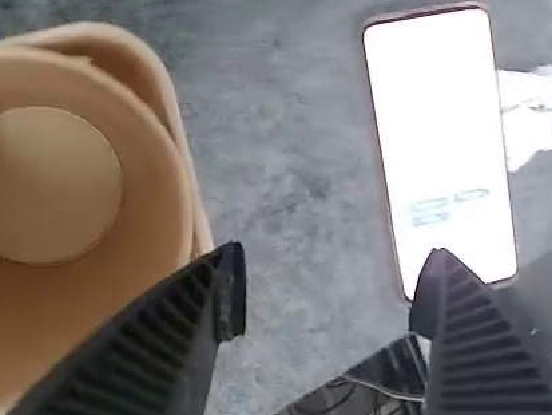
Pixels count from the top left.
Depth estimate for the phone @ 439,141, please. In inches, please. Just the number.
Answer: 13.7
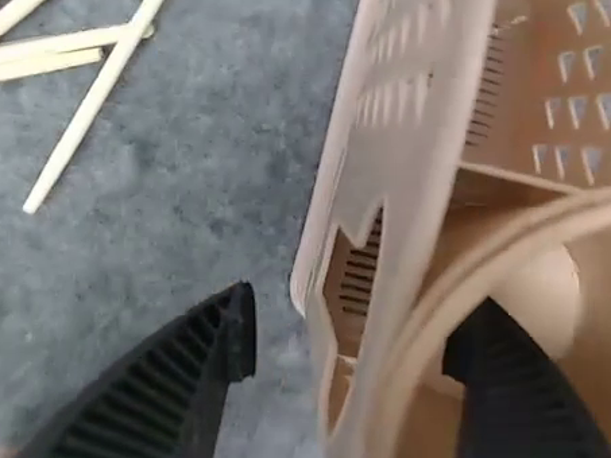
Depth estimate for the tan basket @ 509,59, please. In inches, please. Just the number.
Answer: 8.9
